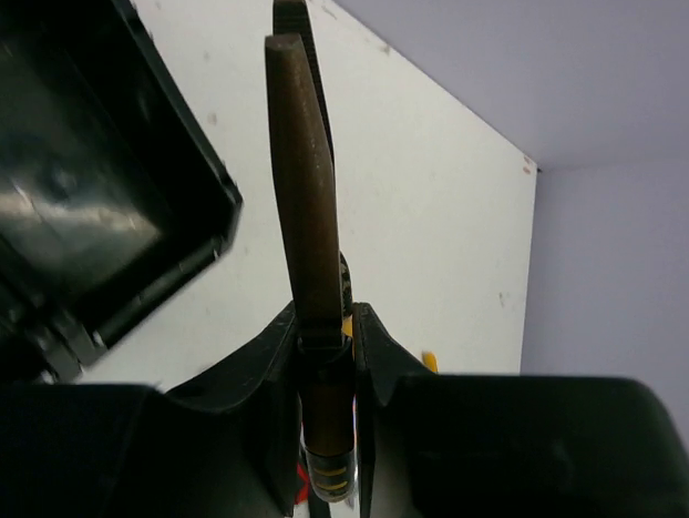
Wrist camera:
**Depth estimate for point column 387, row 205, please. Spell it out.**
Forty-eight centimetres.

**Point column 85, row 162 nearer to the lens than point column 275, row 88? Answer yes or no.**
No.

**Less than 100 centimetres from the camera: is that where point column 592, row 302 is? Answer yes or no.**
Yes.

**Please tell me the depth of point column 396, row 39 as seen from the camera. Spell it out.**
Forty-seven centimetres.

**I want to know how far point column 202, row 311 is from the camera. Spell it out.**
Thirty-three centimetres.

